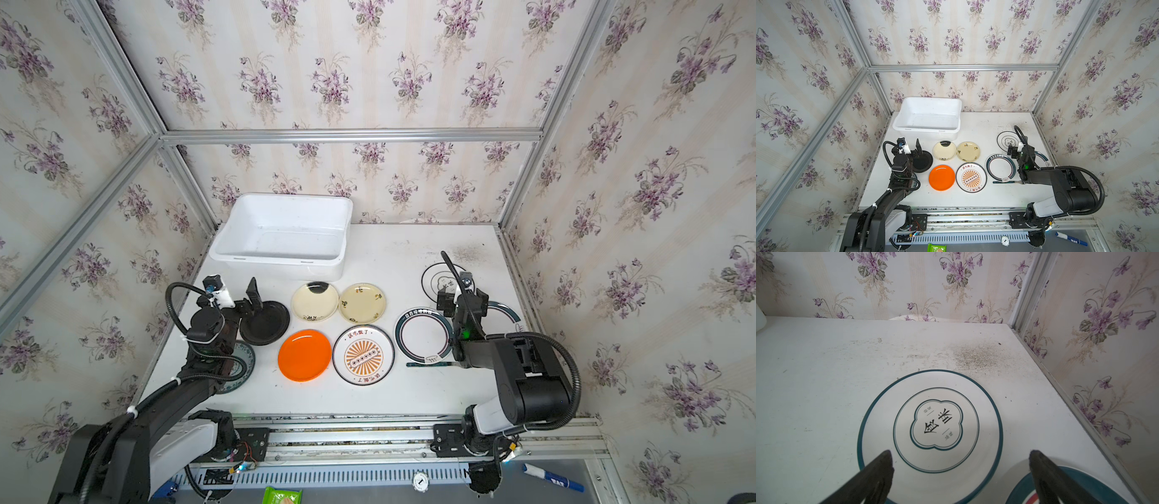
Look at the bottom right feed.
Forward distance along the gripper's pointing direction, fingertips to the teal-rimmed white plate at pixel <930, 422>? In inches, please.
3.7 in.

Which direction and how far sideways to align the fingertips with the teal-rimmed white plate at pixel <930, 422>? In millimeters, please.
Left 41 mm.

